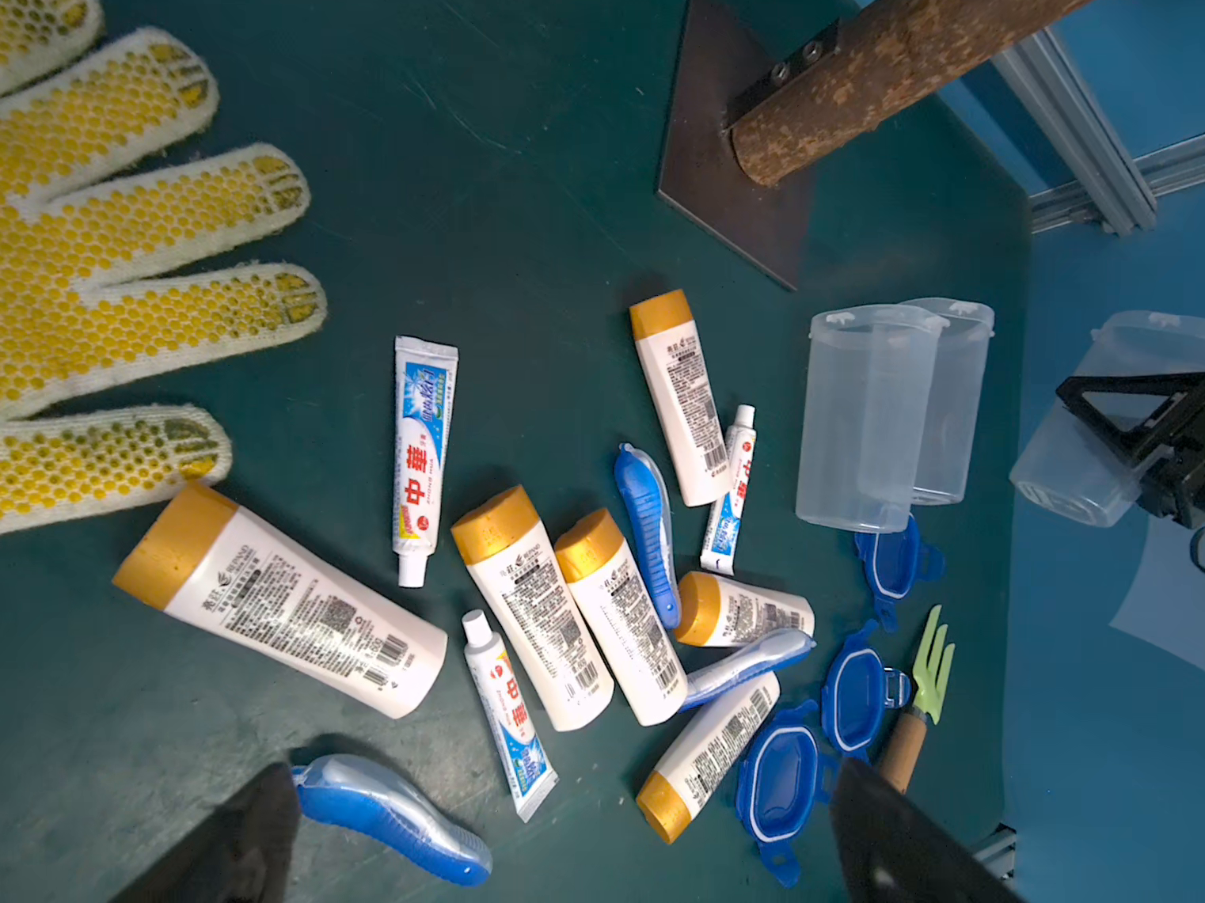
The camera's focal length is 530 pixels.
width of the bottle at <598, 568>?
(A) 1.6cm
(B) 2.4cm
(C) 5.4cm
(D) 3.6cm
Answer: (D) 3.6cm
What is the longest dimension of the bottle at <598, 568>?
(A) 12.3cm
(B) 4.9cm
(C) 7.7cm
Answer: (A) 12.3cm
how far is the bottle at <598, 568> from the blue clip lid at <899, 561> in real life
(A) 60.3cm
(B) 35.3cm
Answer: (B) 35.3cm
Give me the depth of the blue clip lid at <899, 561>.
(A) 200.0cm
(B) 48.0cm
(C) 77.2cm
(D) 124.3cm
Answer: (B) 48.0cm
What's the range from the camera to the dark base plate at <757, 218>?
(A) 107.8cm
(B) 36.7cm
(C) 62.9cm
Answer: (B) 36.7cm
